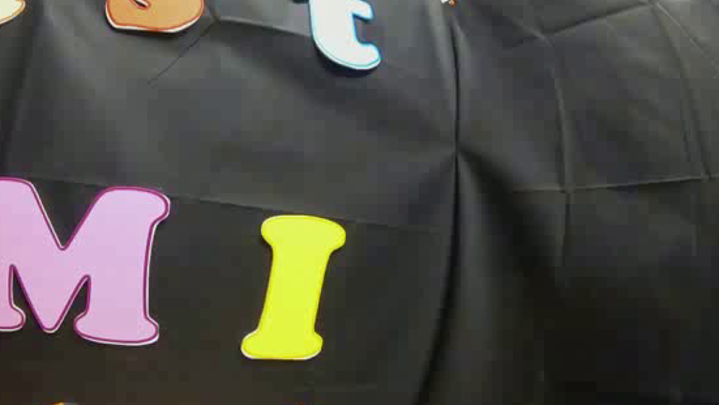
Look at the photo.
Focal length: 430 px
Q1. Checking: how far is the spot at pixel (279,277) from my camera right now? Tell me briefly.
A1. I'd say 0.74 m.

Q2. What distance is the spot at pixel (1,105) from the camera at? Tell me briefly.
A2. 0.52 m, roughly.

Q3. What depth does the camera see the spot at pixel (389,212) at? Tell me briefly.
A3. The spot at pixel (389,212) sits about 0.88 m away.

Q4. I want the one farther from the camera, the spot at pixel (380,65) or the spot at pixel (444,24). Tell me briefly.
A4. I'd go with the spot at pixel (444,24).

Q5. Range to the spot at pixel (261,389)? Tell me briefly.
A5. Looks like 0.72 m.

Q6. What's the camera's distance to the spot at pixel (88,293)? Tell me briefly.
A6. 0.57 m or so.

